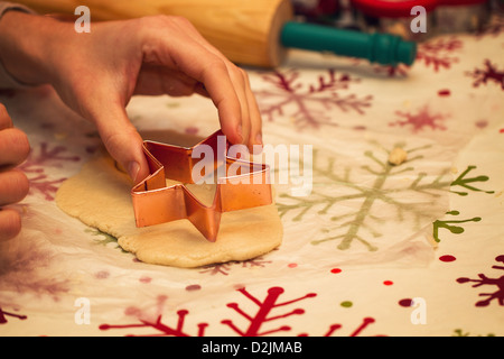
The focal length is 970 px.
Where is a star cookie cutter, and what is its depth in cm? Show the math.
Position in the image: (183, 200)
Edges: (131, 190), (269, 180)
Span in the image = √((269 − 131)² + (190 − 180)²) = 138 px
Real span ≈ 7.7 cm
Depth = focal length × real span / span in the image = 970 × 7.7 / 138 = 54.1 cm
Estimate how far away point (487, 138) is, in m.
0.65
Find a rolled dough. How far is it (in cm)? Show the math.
Position in the image: (168, 238)
Edges: (56, 193), (276, 247)
Span in the image = √((276 − 56)² + (247 − 193)²) = 227 px
Real span ≈ 13.1 cm
Depth = focal length × real span / span in the image = 970 × 13.1 / 227 = 56.0 cm
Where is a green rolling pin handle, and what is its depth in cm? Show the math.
Position in the image: (348, 43)
Edges: (281, 31), (416, 54)
Span in the image = √((416 − 281)² + (54 − 31)²) = 137 px
Real span ≈ 10.3 cm
Depth = focal length × real span / span in the image = 970 × 10.3 / 137 = 72.9 cm
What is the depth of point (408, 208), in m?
0.58
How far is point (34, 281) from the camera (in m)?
0.54
